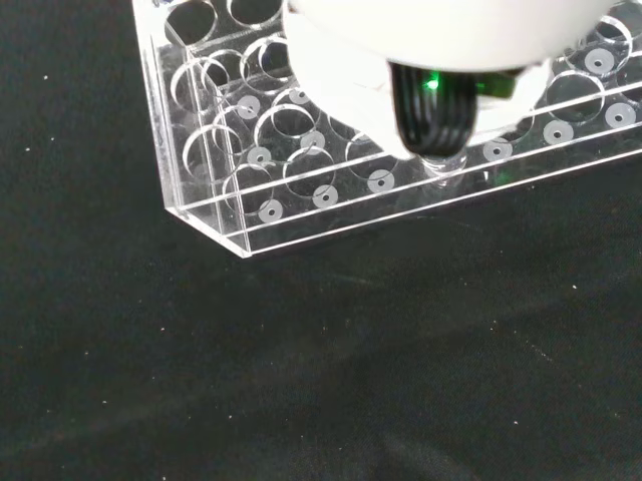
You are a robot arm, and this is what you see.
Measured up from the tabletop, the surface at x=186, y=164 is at 67 mm.
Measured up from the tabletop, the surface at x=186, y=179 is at 69 mm.
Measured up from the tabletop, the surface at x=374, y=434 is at 0 mm.
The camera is 241 mm above the tabletop.
